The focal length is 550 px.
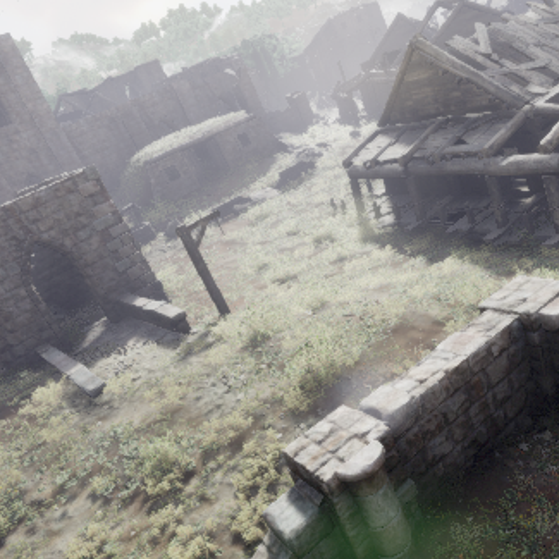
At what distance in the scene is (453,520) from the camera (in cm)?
851

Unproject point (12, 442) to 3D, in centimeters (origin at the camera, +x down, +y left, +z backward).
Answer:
(402, 636, -1445)

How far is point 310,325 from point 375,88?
3290 cm

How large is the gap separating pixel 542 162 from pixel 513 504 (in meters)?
10.6

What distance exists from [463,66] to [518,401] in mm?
13894

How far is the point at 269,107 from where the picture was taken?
74746 mm

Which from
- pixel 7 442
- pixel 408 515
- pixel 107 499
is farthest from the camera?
pixel 7 442

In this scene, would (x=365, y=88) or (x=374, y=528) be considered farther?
(x=365, y=88)

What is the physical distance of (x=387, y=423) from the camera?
27.3ft

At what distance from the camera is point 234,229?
29.4 meters

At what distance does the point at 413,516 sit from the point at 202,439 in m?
5.69

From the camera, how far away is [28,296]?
65.7ft

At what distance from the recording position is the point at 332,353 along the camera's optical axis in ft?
43.1

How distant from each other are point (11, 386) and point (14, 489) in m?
4.24

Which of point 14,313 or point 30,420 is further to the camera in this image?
point 14,313

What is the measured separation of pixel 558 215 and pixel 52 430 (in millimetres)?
14923

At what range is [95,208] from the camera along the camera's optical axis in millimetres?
20922

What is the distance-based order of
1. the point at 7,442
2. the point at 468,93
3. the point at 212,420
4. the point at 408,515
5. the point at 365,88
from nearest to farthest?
the point at 408,515, the point at 212,420, the point at 7,442, the point at 468,93, the point at 365,88

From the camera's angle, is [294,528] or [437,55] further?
[437,55]

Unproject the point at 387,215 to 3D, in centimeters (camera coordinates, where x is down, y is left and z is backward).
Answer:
(-282, -494, -2415)

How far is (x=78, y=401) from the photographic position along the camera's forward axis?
50.6 ft

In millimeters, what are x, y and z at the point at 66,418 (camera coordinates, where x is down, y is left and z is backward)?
(3565, 5270, -14848)

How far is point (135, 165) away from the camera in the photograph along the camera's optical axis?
36.0 m
